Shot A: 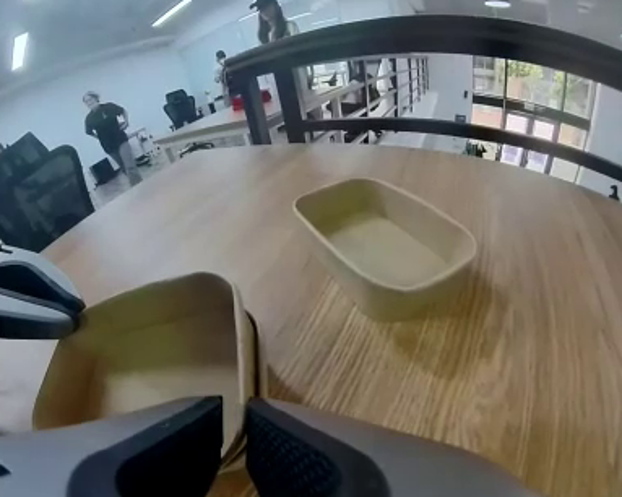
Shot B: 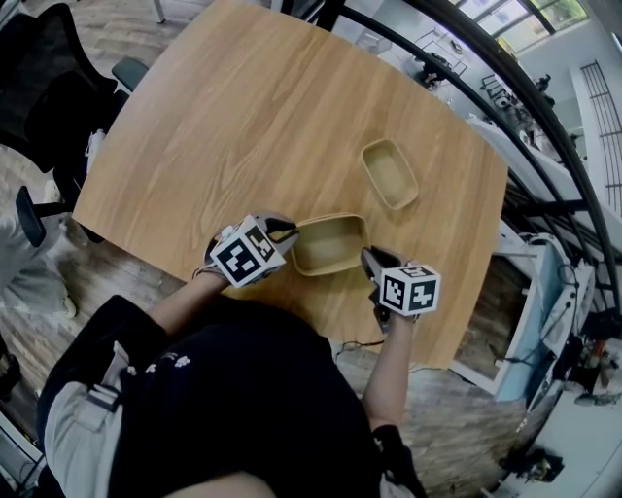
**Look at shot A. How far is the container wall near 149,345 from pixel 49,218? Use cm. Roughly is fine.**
110 centimetres

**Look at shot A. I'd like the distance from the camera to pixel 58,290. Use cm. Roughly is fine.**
13 centimetres

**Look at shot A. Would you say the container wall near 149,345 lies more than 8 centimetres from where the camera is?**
yes

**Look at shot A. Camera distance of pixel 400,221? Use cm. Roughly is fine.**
29 centimetres

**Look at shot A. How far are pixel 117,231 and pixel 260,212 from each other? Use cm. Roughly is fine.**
31 centimetres

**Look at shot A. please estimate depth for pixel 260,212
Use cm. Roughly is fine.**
37 centimetres

